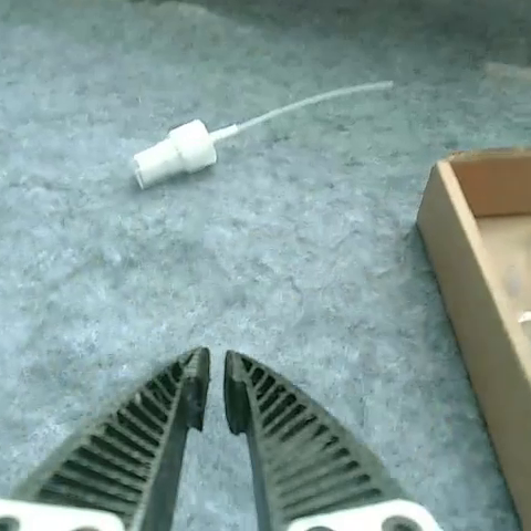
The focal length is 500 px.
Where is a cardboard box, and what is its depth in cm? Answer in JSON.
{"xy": [487, 199], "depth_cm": 22.7}
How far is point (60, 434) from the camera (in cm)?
18.6
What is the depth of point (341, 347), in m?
0.204
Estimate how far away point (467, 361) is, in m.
0.195
